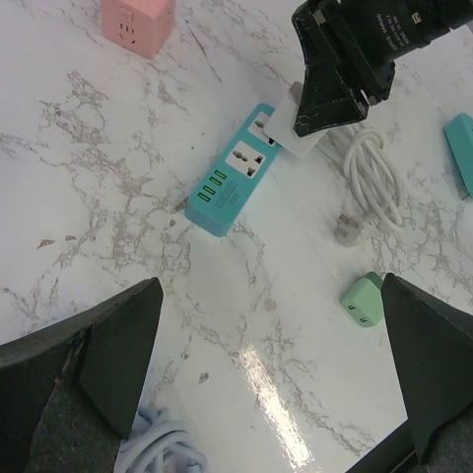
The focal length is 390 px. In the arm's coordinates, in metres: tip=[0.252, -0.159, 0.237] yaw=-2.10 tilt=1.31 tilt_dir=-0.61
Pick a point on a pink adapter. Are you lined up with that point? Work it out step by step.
Pink adapter: at (138, 25)
Where the gripper would land, going straight down: (197, 357)
Offset right in the picture ~ -0.097 m
Offset up in the picture ~ 0.326 m
Picture right, in the arm's axes = (cos(yaw), sin(yaw)) = (cos(-2.10), sin(-2.10)) = (-0.505, -0.863)
Picture up, in the arm's axes = (-sin(yaw), cos(yaw)) = (0.863, -0.505)
Move = offset right * picture right + offset up * picture up = -0.097 * (-0.505, -0.863) + 0.326 * (0.863, -0.505) = (0.330, -0.081) m
Goal = tip + move = (0.252, -0.159) + (0.330, -0.081) = (0.582, -0.240) m
Distance to move = sqrt(0.330**2 + (-0.081)**2) = 0.340 m
Lined up (within 0.02 m)? 0.340 >= 0.02, so no
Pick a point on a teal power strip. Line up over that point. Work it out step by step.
Teal power strip: at (217, 201)
Where the gripper would land, going straight down: (197, 357)
Offset right in the picture ~ 0.003 m
Offset up in the picture ~ 0.142 m
Picture right, in the arm's axes = (cos(yaw), sin(yaw)) = (cos(-2.10), sin(-2.10)) = (-0.505, -0.863)
Picture up, in the arm's axes = (-sin(yaw), cos(yaw)) = (0.863, -0.505)
Move = offset right * picture right + offset up * picture up = 0.003 * (-0.505, -0.863) + 0.142 * (0.863, -0.505) = (0.121, -0.074) m
Goal = tip + move = (0.252, -0.159) + (0.121, -0.074) = (0.373, -0.233) m
Distance to move = sqrt(0.121**2 + (-0.074)**2) = 0.142 m
Lined up before moving (within 0.02 m)? 0.142 >= 0.02, so no
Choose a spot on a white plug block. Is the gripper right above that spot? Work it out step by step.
White plug block: at (281, 123)
Where the gripper would land, going straight down: (197, 357)
Offset right in the picture ~ 0.057 m
Offset up in the picture ~ 0.220 m
Picture right, in the arm's axes = (cos(yaw), sin(yaw)) = (cos(-2.10), sin(-2.10)) = (-0.505, -0.863)
Picture up, in the arm's axes = (-sin(yaw), cos(yaw)) = (0.863, -0.505)
Move = offset right * picture right + offset up * picture up = 0.057 * (-0.505, -0.863) + 0.220 * (0.863, -0.505) = (0.161, -0.160) m
Goal = tip + move = (0.252, -0.159) + (0.161, -0.160) = (0.413, -0.319) m
Distance to move = sqrt(0.161**2 + (-0.160)**2) = 0.227 m
Lined up (within 0.02 m)? 0.227 >= 0.02, so no
